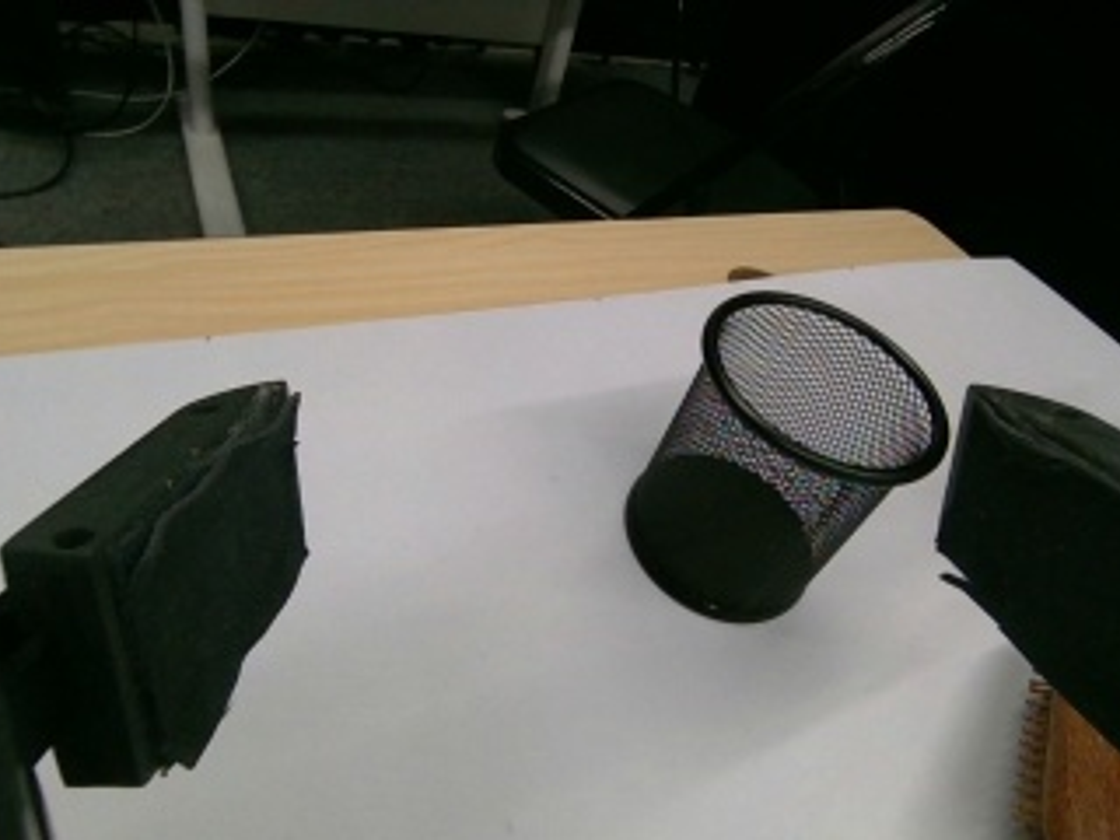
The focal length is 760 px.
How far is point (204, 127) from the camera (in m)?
1.508
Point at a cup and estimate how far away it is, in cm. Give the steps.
Position in the image: (729, 519)
Edge pixels: (645, 567), (878, 334)
Size in pixels = sqrt((878 - 645)**2 + (567 - 334)**2) = 330 px
True size ~ 12.7 cm
Distance from the camera = focal length * true size / size in pixels = 760 * 12.7 / 330 = 29.2 cm
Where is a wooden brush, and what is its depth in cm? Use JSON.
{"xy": [1090, 796], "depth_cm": 24.0}
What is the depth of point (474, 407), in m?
0.344
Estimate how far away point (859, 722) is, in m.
0.286
